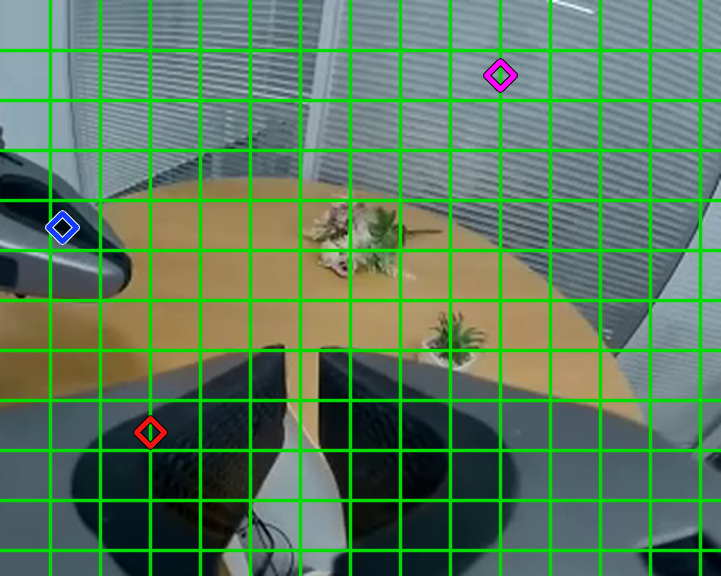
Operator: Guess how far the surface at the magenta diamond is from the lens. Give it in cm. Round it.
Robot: 68
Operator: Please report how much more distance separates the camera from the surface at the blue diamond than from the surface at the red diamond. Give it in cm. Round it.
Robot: 11
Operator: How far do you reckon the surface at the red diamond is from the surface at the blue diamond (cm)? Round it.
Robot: 19
